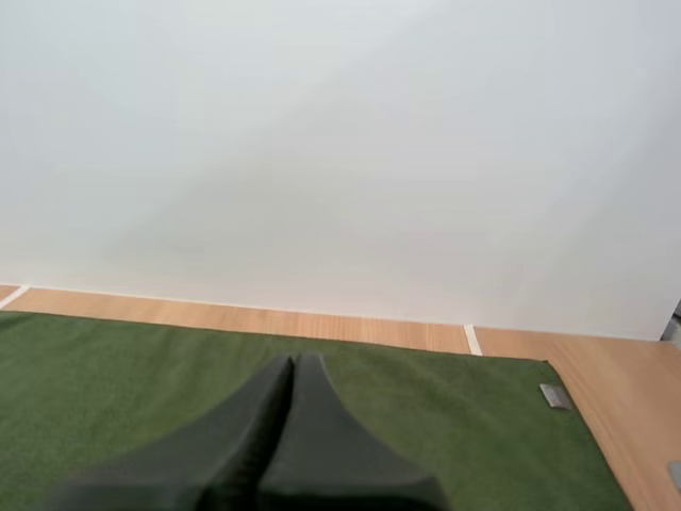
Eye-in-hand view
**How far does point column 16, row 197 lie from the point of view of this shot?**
Somewhere near 50.9 centimetres.

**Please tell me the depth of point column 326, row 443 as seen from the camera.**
6.6 centimetres or so.

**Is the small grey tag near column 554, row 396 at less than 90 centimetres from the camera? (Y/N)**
Y

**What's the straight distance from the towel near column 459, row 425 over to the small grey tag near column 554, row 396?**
12.9 centimetres

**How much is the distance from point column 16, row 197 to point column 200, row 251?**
Approximately 23.5 centimetres.

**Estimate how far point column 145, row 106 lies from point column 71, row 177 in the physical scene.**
About 13.6 centimetres.

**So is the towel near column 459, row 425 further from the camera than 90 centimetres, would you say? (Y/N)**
N

